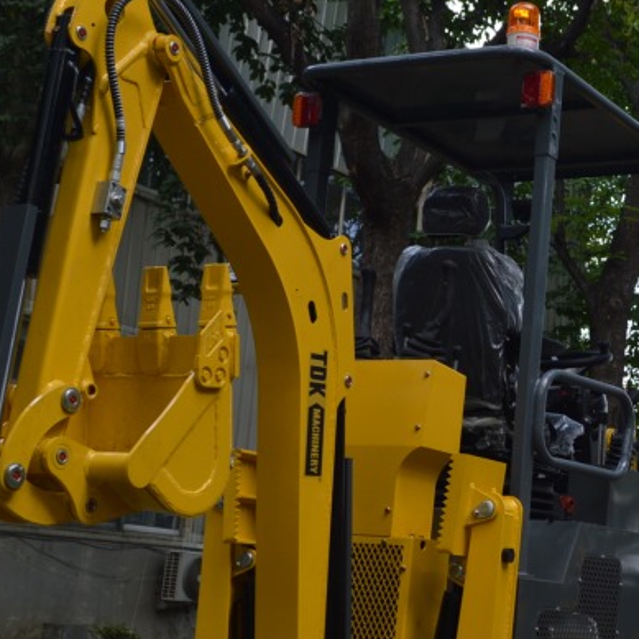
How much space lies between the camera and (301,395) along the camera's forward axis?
6.04 metres

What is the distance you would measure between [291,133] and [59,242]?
17061 mm

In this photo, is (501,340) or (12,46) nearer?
(501,340)

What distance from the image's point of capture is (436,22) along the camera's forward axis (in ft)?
45.1

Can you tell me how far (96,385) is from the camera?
5.51m

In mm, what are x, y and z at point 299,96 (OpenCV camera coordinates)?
(-91, -1060, 7688)

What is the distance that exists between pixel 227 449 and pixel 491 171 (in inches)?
137

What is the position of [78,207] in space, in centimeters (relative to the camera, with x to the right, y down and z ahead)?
(-78, -36, 531)

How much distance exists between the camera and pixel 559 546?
675 cm

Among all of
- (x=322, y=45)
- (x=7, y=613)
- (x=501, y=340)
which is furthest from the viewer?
(x=7, y=613)

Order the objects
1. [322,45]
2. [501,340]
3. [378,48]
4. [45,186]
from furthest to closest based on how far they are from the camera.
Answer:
1. [322,45]
2. [378,48]
3. [501,340]
4. [45,186]

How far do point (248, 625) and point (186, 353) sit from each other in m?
1.43

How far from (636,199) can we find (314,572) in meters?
9.19

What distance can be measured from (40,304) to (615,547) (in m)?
3.23

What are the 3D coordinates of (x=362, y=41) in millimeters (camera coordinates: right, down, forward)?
(329, -2116, 12314)

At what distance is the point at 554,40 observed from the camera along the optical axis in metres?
14.0

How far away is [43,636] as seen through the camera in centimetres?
1812

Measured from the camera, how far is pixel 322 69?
7565 millimetres

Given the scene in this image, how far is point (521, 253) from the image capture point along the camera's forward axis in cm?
858

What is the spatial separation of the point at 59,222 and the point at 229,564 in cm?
176

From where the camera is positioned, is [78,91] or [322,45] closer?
[78,91]

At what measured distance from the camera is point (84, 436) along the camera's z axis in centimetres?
535
